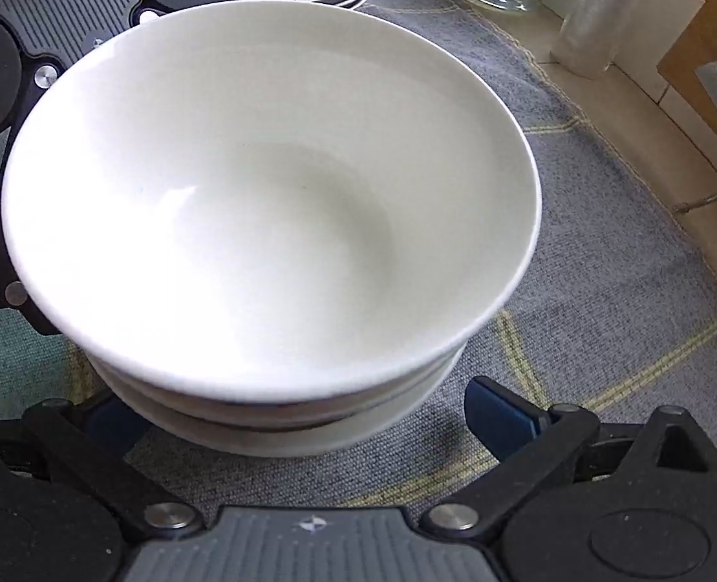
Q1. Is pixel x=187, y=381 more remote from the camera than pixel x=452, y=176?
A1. No.

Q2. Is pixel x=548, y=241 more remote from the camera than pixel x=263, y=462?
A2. Yes.

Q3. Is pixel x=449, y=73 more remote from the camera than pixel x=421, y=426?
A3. No.

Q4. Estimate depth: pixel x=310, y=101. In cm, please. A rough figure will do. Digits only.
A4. 13

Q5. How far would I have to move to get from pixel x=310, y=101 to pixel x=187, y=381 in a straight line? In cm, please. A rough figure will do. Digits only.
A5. 9

